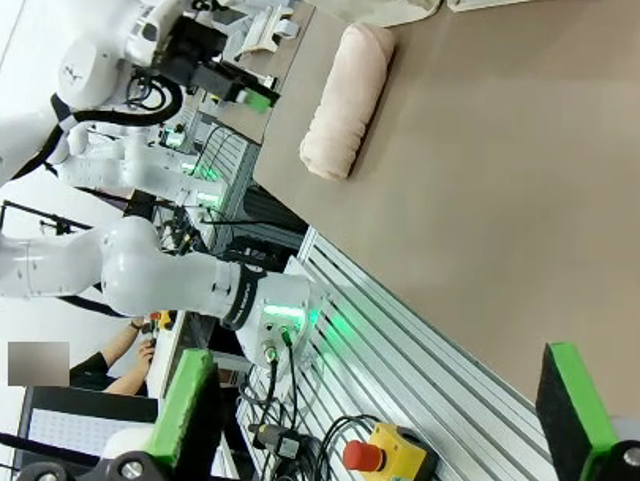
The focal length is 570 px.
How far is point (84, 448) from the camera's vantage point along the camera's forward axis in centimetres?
117.2

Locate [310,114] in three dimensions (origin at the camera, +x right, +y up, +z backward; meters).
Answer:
(-0.019, 0.221, -0.999)

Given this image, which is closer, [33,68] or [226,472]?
[226,472]

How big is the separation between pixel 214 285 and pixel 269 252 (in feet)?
3.983

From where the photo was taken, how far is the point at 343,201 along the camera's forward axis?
767mm

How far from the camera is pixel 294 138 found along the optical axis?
3.427 feet

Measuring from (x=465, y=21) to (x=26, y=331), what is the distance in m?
4.641

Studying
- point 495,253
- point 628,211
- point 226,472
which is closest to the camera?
point 628,211

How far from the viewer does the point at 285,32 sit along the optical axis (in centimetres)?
200.5

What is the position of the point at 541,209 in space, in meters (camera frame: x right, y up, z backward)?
(0.174, 0.024, -0.430)

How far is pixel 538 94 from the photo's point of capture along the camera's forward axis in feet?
1.532

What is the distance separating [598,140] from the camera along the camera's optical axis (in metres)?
0.390

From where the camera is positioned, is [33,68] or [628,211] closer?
[628,211]

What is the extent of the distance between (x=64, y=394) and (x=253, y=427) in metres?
0.515

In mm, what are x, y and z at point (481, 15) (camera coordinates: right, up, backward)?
(176, 251, -587)

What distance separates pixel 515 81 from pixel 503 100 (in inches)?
0.88

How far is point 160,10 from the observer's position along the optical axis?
2.281 feet

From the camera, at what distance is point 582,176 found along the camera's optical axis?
397mm

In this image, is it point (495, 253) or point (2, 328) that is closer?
point (495, 253)

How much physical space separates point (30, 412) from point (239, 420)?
50.1cm

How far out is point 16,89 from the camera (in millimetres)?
4303

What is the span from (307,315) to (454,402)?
17.58 inches

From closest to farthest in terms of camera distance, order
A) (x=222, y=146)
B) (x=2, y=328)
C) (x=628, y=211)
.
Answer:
(x=628, y=211)
(x=222, y=146)
(x=2, y=328)
